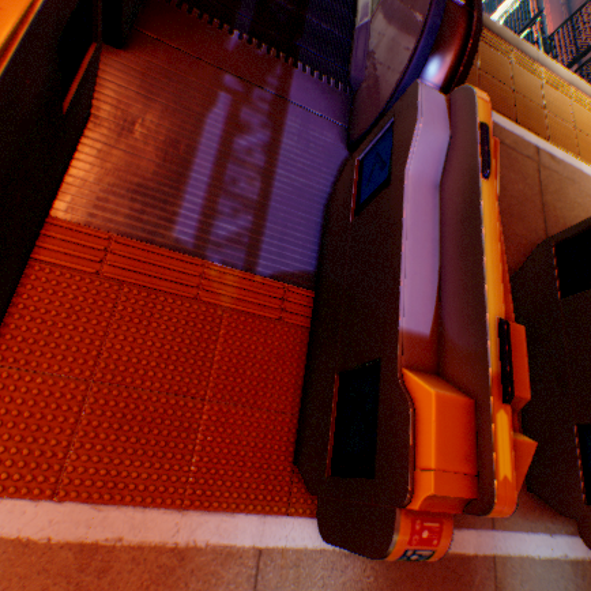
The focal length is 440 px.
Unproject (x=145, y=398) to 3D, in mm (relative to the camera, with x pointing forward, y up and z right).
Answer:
(2187, -491, -708)

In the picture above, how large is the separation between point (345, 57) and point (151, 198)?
2.12 m

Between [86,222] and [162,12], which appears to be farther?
[162,12]

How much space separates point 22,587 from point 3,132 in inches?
66.3

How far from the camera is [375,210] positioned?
7.23ft

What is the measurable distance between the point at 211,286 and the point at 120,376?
0.65 metres

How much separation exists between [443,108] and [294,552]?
92.7 inches

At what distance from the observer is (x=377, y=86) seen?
297 centimetres

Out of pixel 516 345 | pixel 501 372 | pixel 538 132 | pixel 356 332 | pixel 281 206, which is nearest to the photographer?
pixel 501 372

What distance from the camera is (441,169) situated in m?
2.06

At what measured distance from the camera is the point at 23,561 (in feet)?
6.07

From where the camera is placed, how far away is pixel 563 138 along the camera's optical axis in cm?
456

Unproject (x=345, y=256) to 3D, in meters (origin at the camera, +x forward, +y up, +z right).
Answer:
(2.41, 0.22, 0.29)

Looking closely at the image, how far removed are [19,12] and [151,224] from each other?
46.3 inches

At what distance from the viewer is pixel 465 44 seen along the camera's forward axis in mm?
2638

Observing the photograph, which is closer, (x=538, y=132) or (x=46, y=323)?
(x=46, y=323)

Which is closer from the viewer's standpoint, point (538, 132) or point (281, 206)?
point (281, 206)

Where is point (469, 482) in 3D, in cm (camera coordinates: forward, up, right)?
(137, -61, 57)

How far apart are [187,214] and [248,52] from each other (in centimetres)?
139

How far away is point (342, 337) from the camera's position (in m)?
2.17

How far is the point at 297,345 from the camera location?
2568mm

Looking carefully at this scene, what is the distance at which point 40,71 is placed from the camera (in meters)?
1.60

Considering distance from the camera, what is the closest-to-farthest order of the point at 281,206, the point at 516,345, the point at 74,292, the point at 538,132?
the point at 516,345 < the point at 74,292 < the point at 281,206 < the point at 538,132
